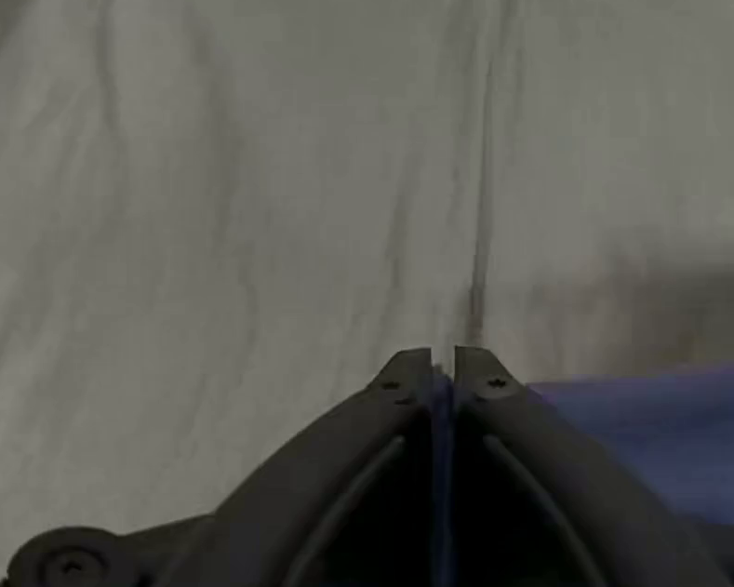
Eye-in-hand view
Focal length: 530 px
the spot at pixel <225, 556> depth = 6 cm.
the spot at pixel <225, 556>–the spot at pixel <148, 168> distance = 25 cm.
the spot at pixel <559, 155> or the spot at pixel <3, 83> farther away = The spot at pixel <3, 83>.
depth of the spot at pixel <224, 420> = 23 cm.
the spot at pixel <33, 315> camera range = 26 cm.
the spot at pixel <273, 79> depth (from camera) = 27 cm.
lens-to-spot at pixel <148, 168> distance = 27 cm.
